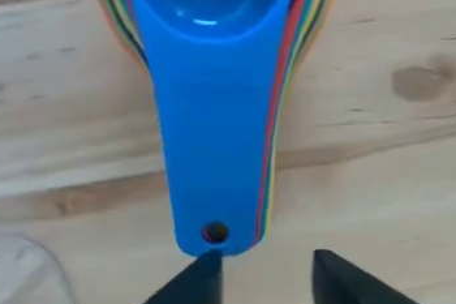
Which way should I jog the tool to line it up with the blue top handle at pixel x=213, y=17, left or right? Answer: left
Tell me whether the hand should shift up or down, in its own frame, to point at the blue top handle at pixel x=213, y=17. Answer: up
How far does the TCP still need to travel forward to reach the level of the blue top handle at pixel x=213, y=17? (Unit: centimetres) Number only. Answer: 5.4
